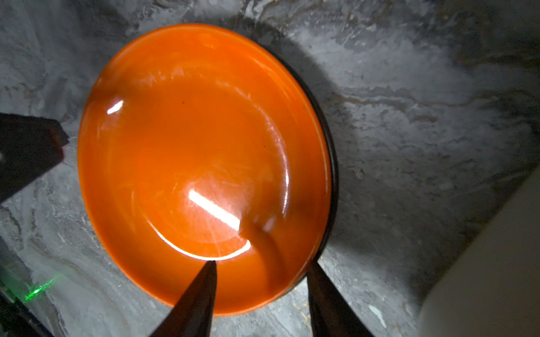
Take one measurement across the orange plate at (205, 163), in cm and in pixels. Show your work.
Real size ≈ 14.7 cm
Opposite edges: (144, 35), (263, 305)
Apparent size = √((263 - 144)² + (305 - 35)²) = 295 px
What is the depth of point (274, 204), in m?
0.109
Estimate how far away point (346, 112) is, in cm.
10.1
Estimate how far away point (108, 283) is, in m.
0.169
